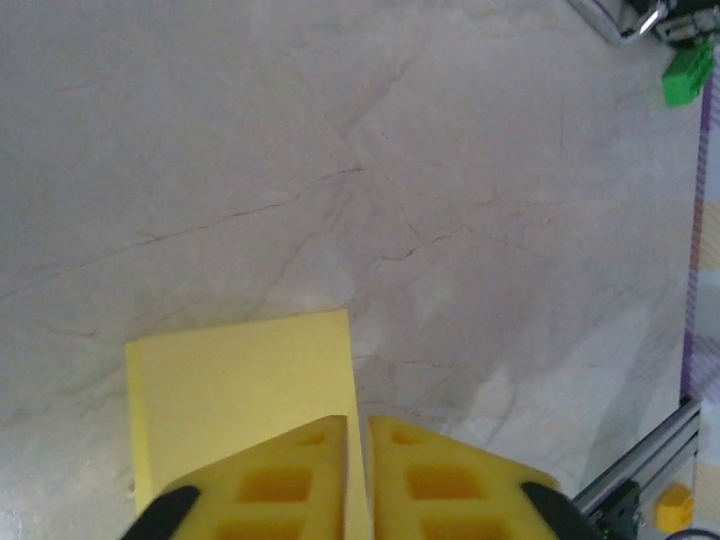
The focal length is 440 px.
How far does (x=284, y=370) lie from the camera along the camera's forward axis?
19.4 cm

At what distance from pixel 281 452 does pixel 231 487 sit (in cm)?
1.1

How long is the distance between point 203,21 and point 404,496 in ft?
0.561

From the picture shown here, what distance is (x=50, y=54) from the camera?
5.35 inches

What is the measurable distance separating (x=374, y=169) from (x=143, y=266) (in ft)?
0.375

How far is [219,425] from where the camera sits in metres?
0.177

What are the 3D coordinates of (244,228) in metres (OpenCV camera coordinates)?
(-0.044, -0.017, 0.180)

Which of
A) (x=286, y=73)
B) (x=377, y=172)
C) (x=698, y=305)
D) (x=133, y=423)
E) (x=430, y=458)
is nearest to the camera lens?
(x=430, y=458)

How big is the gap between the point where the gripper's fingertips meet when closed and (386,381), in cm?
14.6

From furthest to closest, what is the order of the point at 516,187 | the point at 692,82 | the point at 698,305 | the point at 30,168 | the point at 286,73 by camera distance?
the point at 698,305 → the point at 692,82 → the point at 516,187 → the point at 286,73 → the point at 30,168

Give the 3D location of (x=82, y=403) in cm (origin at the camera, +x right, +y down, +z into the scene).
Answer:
(-9.4, 4.6, 15.1)

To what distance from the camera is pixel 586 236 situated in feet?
1.157

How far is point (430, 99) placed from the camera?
0.235m

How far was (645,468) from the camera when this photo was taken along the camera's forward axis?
1.591 feet

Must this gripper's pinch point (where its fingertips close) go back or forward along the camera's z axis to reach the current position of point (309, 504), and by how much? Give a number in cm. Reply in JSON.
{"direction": "back", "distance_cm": 3.3}

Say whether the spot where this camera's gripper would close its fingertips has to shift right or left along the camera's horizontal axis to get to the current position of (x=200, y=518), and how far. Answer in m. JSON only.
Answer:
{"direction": "left", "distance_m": 0.021}

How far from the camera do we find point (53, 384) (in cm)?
14.5

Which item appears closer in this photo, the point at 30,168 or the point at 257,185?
the point at 30,168

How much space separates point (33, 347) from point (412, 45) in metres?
0.209

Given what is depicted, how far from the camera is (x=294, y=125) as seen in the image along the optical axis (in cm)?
18.8

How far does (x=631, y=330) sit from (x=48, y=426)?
1.528ft

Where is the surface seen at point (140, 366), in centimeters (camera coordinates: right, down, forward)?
(-7.8, 3.5, 16.0)

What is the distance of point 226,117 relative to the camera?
17.1cm

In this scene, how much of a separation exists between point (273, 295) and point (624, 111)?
35.3 centimetres

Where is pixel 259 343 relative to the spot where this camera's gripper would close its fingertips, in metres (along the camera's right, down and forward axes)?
(-0.041, -0.005, 0.094)

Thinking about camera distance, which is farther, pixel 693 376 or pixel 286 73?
pixel 693 376

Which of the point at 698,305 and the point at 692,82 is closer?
the point at 692,82
